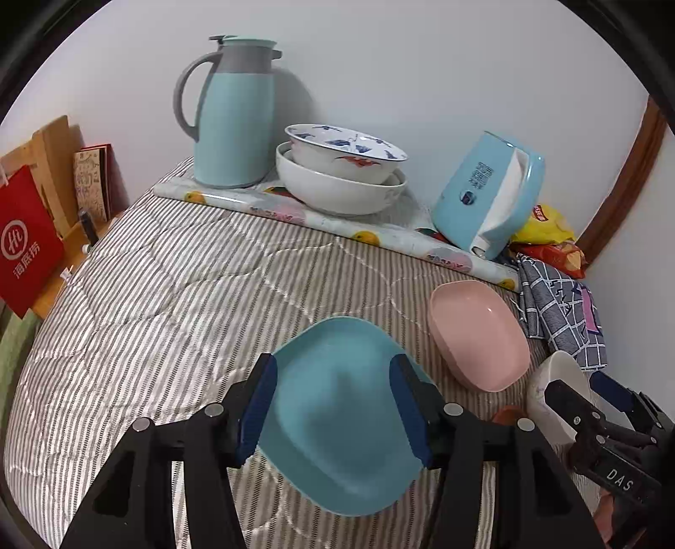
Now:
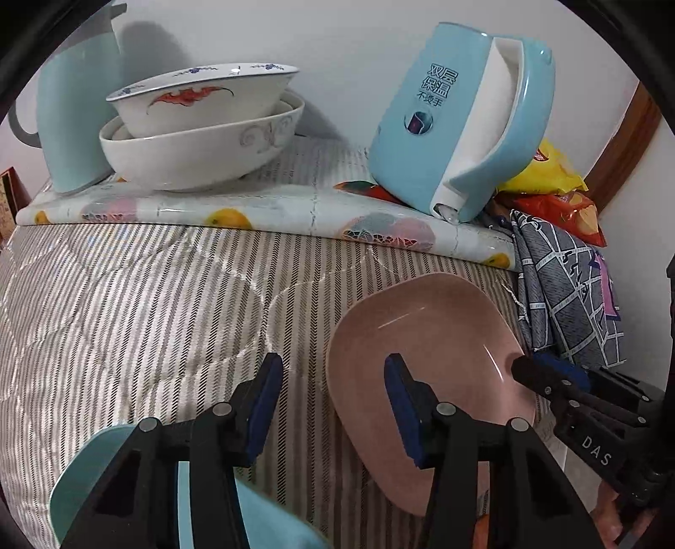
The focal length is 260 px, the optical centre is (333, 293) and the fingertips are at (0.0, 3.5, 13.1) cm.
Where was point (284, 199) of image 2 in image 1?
[395, 232]
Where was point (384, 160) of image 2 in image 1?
[445, 218]
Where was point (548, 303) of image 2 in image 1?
[538, 309]
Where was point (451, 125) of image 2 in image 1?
[486, 201]
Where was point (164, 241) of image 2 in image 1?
[322, 241]
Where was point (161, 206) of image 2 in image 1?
[325, 219]
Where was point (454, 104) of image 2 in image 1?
[489, 189]
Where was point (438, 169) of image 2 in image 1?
[475, 226]
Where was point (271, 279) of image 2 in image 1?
[391, 273]
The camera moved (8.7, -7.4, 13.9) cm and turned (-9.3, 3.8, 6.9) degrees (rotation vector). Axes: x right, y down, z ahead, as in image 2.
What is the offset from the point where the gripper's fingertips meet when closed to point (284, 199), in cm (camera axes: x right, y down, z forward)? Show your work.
In image 1: (395, 232)
Lens distortion: too large to triangulate
Depth ≈ 18.1 cm
Right of the camera ≈ -3.6 cm
Down from the camera ≈ -6.9 cm
Offset = (right, down, depth) - fingertips = (-3.6, -6.9, 18.1) - (0.0, 3.5, 13.1) = (-3.6, -10.4, 5.0) cm
Would closing now pinch that exact spot? no
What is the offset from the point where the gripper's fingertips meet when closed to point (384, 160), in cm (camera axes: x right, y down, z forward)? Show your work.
In image 1: (445, 218)
Lens distortion: too large to triangulate
Depth ≈ 22.6 cm
Right of the camera ≈ 5.0 cm
Down from the camera ≈ -13.0 cm
Offset = (right, down, depth) - fingertips = (5.0, -13.0, 22.6) - (0.0, 3.5, 13.1) = (5.0, -16.5, 9.5) cm
Would closing now pinch that exact spot? no
